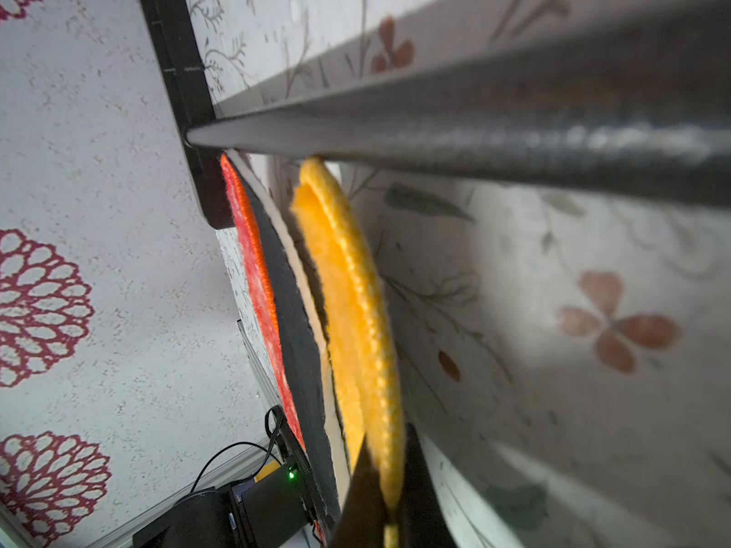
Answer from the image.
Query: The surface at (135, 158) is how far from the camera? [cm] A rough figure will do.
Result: 45
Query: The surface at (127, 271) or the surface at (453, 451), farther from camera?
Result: surface at (127, 271)
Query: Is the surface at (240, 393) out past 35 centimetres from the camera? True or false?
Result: True
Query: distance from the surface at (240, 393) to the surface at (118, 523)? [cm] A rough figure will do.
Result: 27
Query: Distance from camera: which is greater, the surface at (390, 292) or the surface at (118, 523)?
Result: surface at (118, 523)
